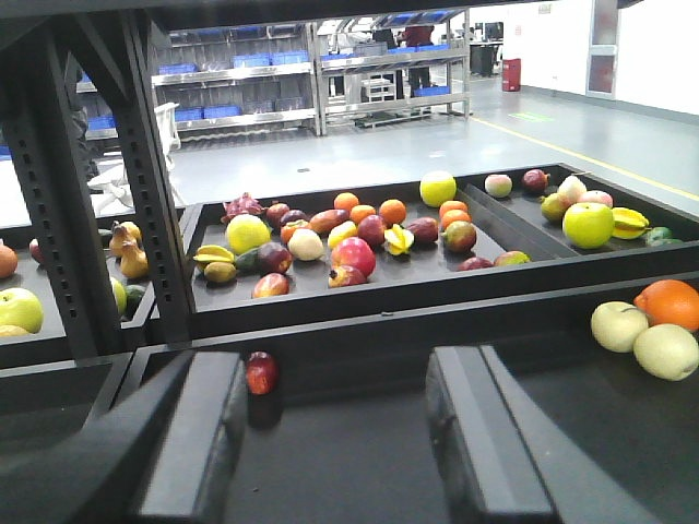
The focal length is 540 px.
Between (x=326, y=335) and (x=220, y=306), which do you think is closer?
(x=326, y=335)

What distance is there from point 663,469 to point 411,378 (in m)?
0.35

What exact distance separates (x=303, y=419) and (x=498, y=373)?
736mm

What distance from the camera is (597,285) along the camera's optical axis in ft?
3.20

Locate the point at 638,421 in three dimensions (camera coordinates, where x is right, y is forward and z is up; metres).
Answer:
(0.409, 0.736, -0.249)

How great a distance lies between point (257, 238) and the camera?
1.34 m

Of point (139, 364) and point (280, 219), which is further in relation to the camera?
point (280, 219)

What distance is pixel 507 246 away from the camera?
1.32m

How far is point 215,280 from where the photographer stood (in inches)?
49.41

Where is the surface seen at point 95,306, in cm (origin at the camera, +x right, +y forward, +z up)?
(-39.4, 88.9, -11.1)

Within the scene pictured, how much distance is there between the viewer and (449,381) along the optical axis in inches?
4.18

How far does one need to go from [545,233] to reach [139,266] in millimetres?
969

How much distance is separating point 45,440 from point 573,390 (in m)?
0.79

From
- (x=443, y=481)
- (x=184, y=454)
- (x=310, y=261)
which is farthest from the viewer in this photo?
(x=310, y=261)

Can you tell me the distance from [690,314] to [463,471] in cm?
95.8

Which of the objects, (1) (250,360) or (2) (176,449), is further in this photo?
(1) (250,360)

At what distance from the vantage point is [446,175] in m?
1.63

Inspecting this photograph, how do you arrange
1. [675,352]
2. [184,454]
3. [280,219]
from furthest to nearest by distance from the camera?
[280,219]
[675,352]
[184,454]

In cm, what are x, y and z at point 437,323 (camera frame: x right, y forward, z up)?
(17.5, 93.3, -14.8)

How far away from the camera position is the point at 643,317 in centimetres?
86.6

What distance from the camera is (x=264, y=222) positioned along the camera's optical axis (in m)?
1.56

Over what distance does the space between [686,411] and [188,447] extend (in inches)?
33.60

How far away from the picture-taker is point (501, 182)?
1665mm
